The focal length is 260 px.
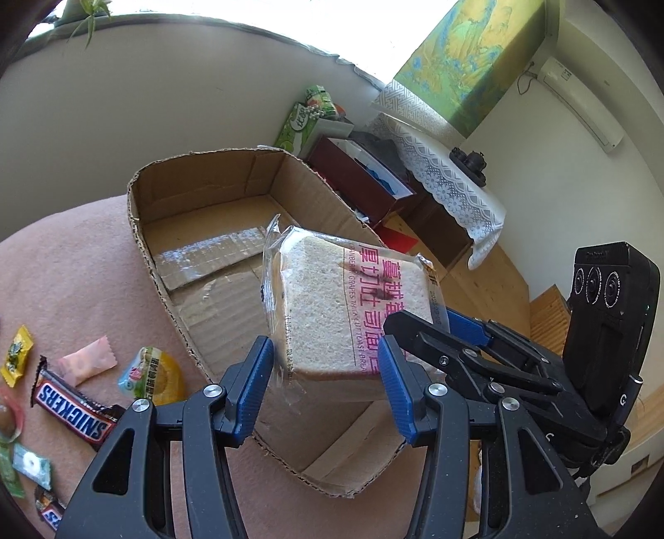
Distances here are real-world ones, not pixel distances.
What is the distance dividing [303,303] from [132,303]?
135 mm

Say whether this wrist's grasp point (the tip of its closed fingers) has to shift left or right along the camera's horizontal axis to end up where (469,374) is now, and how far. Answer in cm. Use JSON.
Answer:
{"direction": "right", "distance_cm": 6.1}

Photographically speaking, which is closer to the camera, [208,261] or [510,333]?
[510,333]

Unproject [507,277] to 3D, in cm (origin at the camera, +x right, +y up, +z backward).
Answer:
(129.5, -1.5, -151.4)

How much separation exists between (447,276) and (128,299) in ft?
3.48

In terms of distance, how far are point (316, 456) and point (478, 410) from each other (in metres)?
0.13

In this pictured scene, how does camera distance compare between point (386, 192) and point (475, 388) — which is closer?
point (475, 388)

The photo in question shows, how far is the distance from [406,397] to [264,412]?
0.368 ft

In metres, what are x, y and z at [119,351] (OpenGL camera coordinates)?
(-0.138, -0.050, -0.122)

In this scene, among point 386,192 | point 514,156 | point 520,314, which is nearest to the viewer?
point 386,192

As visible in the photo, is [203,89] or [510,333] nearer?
[510,333]

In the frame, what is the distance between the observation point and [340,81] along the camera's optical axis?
0.67 m

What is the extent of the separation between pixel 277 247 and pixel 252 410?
0.08m

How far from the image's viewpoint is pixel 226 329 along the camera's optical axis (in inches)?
6.72

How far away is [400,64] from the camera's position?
0.69 meters

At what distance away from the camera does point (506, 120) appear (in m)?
1.42

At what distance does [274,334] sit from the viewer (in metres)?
0.11

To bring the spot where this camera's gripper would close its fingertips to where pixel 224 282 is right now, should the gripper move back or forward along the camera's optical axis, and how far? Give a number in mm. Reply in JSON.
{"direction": "forward", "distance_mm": 60}

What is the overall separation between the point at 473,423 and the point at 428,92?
1.33 metres

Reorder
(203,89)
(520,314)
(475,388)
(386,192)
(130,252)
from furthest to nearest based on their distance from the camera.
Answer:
(520,314) > (386,192) > (203,89) > (130,252) > (475,388)

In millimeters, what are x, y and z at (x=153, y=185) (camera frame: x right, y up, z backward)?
(-140, 73, -162)

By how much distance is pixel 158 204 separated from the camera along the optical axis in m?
0.18

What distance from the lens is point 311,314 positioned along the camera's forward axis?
4.29 inches

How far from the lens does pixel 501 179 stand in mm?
1666

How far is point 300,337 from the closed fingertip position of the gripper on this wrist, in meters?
0.03

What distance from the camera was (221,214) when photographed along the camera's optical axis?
228mm

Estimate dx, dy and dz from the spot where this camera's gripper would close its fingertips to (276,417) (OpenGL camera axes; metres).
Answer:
(-0.034, -0.060, -0.019)
